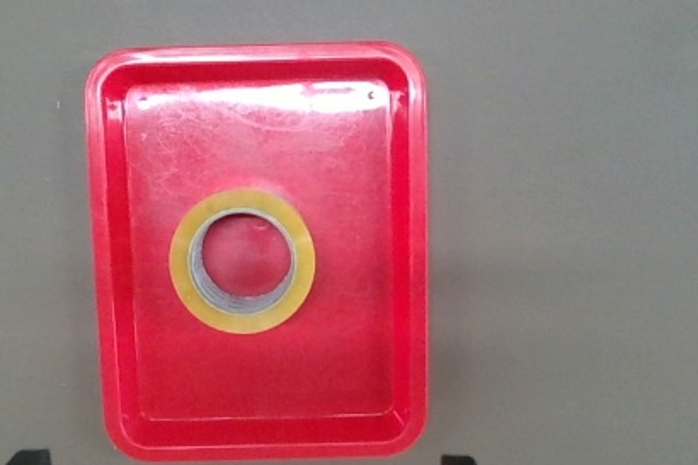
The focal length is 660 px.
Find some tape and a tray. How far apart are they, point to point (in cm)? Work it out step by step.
Tape: pixel (244, 261), depth ≈ 55.0 cm
Tray: pixel (130, 397), depth ≈ 54.8 cm
Difference across the image ≈ 14.8 cm
Depth difference = 55.0 - 54.8 = 0.2 cm
Straight-line distance = √(difference across the image² + depth difference²) = √(14.8² + 0.2²) = 14.8 cm
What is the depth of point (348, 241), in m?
0.548
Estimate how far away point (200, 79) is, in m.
0.530
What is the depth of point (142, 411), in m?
0.559
